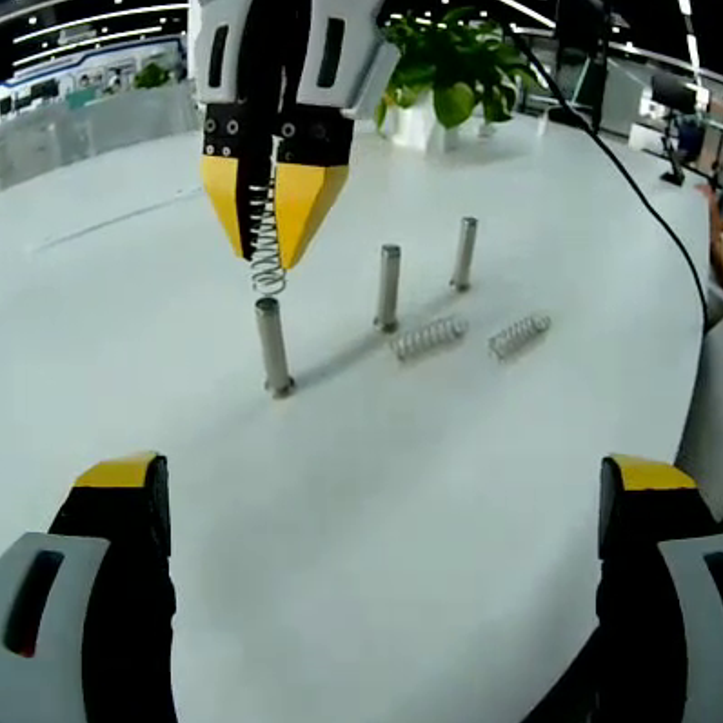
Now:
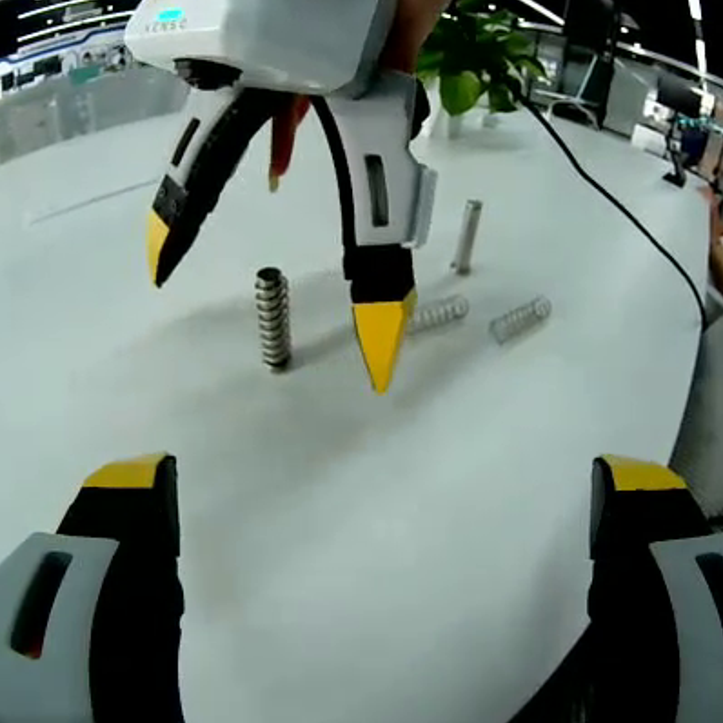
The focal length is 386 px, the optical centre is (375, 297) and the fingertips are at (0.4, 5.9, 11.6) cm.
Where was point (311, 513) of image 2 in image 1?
[318, 529]
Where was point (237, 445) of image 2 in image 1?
[243, 468]
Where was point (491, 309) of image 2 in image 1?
[490, 326]
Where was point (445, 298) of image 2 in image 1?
[445, 317]
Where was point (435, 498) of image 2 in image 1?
[440, 512]
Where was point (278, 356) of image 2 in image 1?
[281, 381]
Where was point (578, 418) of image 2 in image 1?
[581, 427]
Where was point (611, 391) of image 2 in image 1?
[613, 400]
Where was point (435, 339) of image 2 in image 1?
[436, 359]
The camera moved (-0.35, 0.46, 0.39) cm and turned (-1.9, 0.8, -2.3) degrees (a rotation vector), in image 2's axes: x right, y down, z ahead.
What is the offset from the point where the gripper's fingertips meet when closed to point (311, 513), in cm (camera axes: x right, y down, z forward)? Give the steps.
Match in image 1: (318, 529)
Lens distortion: too large to triangulate
Depth by eye ≈ 13.6 cm
Right of the camera ≈ -2.6 cm
Down from the camera ≈ 8.7 cm
From the fingertips = (right, down, depth) - fingertips = (-2.6, 8.7, 13.6) - (0.4, 5.9, 11.6) = (-3.0, 2.8, 2.0) cm
Would the fingertips close on that exact spot? no
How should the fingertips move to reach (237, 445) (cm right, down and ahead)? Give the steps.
Match in image 1: (243, 468)
Lens distortion: too large to triangulate
Depth by eye ≈ 15.7 cm
Right of the camera ≈ -6.2 cm
Down from the camera ≈ 6.7 cm
From the fingertips = (right, down, depth) - fingertips = (-6.2, 6.7, 15.7) - (0.4, 5.9, 11.6) = (-6.6, 0.8, 4.1) cm
Would the fingertips close on that exact spot? no
